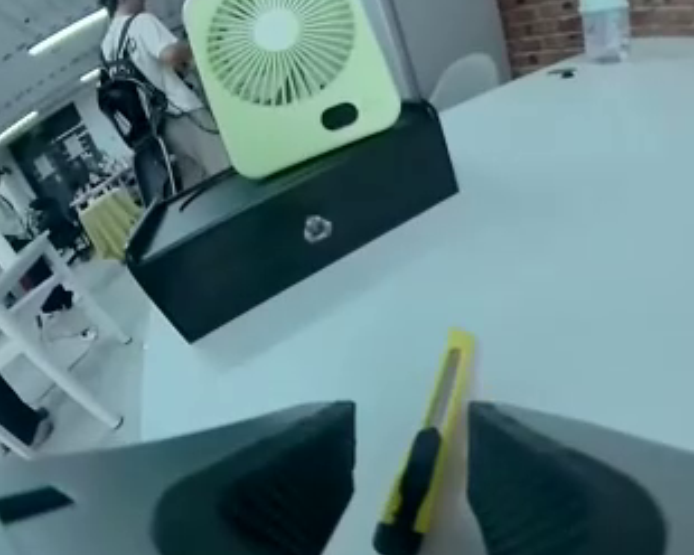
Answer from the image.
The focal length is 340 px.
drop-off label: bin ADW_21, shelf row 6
- Check whether the distance from the camera to the green fan at (283,54) is below 10 centimetres.
- no
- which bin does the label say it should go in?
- it should go in bin ADW_21.
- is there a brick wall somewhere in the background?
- yes, there is
- How far does the camera sit from the surface at (686,182)? (in cm)
- It's about 17.0 centimetres away.
- Is the surface at (327,377) further back in the scene than the surface at (236,139)?
- no
- Along the viewing direction, how far away is the black box at (292,227)? (in cm)
- It's roughly 23.6 centimetres from the lens.
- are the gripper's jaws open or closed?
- they're open
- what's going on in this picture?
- a gripper is reaching toward a yellow and black utility knife on a white table, with a light green fan on a black box behind it and a person in the background.
